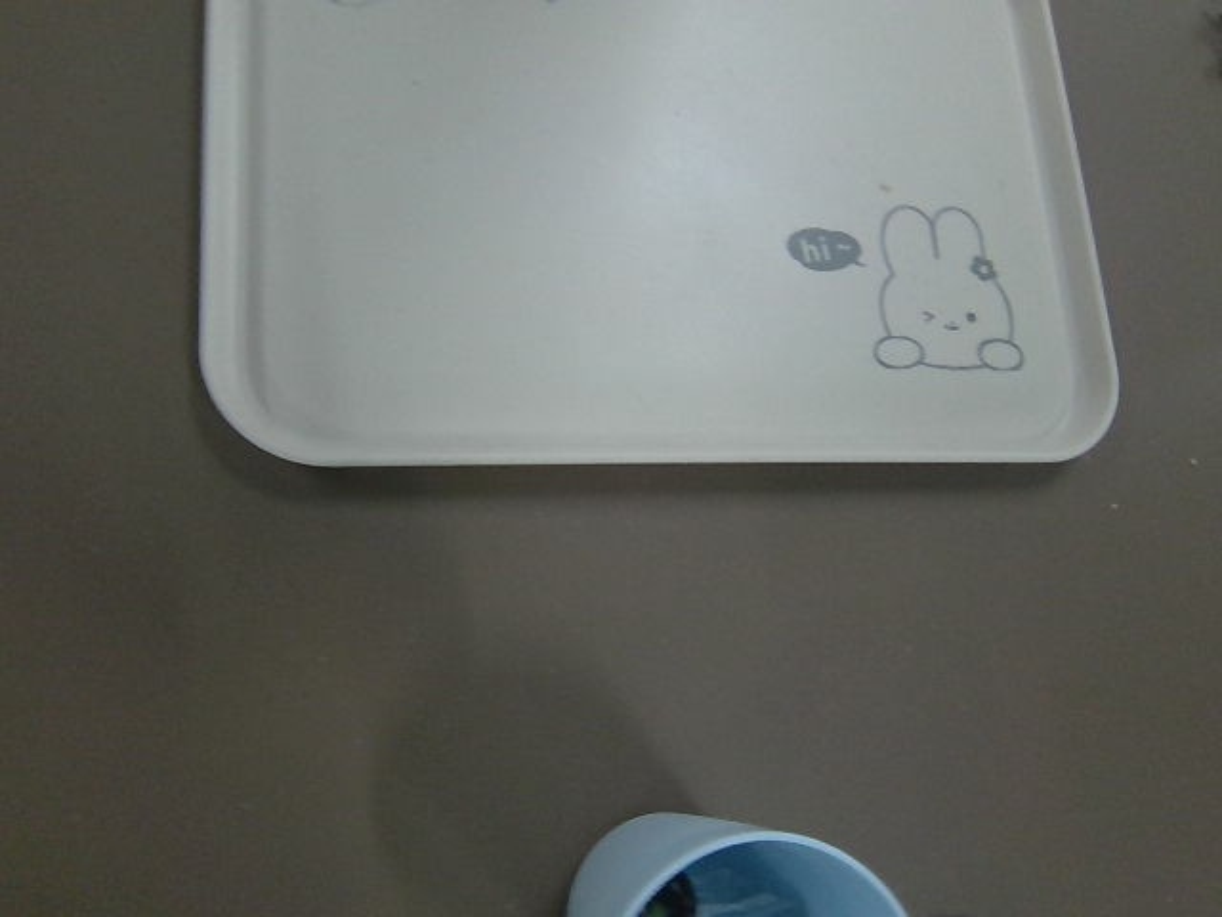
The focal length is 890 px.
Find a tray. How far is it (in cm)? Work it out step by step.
Pixel: (516, 230)
Edges: (203, 233), (1091, 233)
Size in pixels = 1091 − 203 = 888 px
True size ≈ 31.6 cm
Distance from the camera = focal length × true size ÷ size in pixels = 890 × 31.6 ÷ 888 = 31.7 cm
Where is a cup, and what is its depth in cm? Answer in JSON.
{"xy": [669, 864], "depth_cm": 19.1}
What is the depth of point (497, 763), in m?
0.258
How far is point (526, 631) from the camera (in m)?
0.267
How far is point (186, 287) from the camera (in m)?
0.266
